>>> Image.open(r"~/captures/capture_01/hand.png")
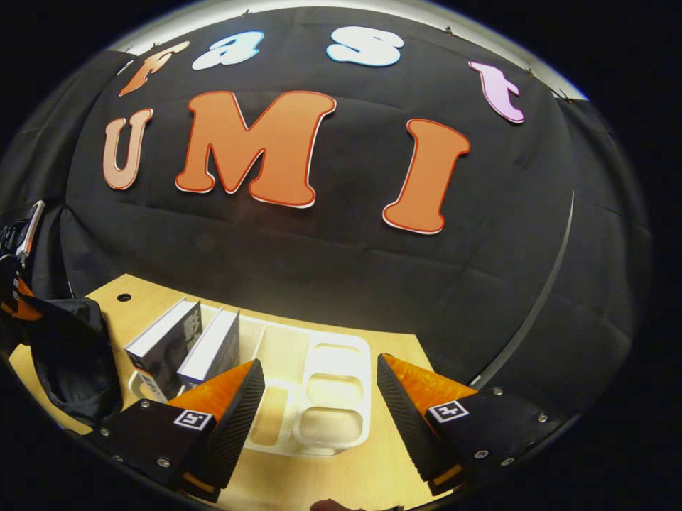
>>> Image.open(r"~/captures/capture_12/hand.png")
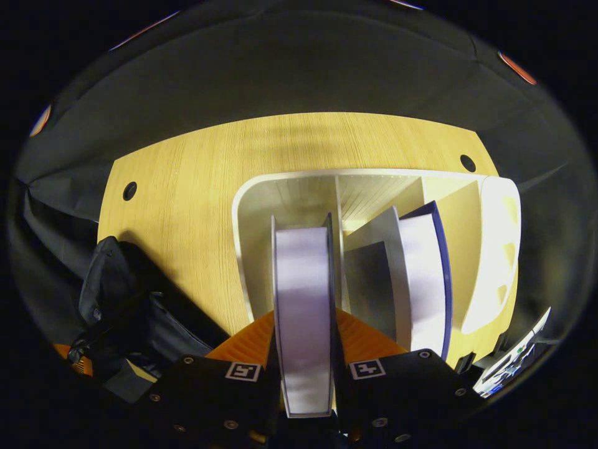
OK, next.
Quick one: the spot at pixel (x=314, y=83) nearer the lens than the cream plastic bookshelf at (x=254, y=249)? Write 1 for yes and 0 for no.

0

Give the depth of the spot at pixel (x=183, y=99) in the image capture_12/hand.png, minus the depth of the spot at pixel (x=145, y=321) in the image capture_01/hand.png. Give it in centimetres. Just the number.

-18.1

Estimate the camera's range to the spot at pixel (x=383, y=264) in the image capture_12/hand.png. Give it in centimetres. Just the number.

13.5

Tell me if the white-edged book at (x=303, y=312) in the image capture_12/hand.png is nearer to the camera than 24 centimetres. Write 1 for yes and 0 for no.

1

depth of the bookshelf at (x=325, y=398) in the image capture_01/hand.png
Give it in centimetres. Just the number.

24.7

